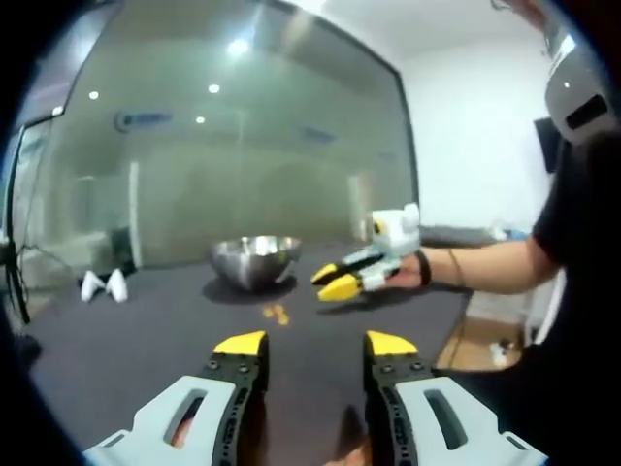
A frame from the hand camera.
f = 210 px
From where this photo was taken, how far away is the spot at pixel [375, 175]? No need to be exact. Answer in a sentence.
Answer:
I'd say 119 cm.
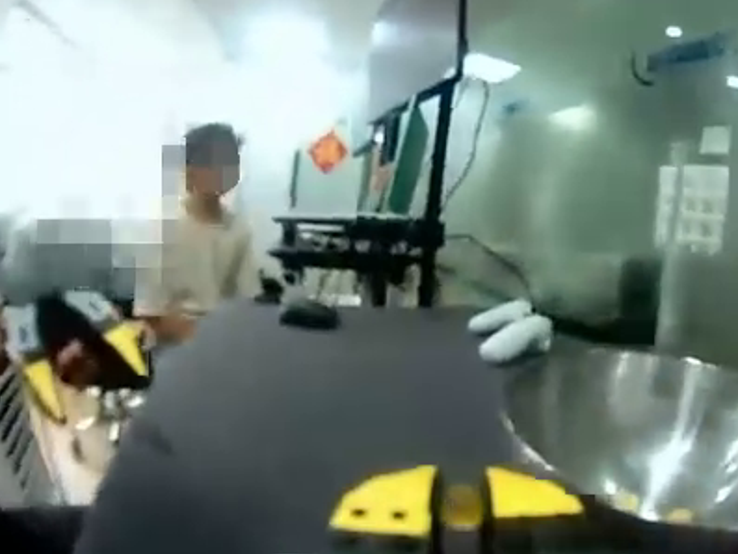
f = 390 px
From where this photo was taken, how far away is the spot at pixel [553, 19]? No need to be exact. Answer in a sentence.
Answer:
I'd say 81 cm.
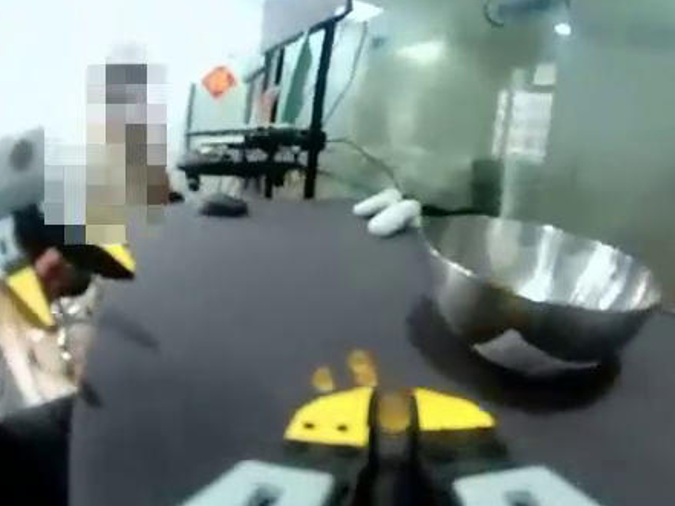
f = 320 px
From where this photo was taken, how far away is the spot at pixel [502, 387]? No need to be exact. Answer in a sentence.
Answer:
I'd say 20 cm.
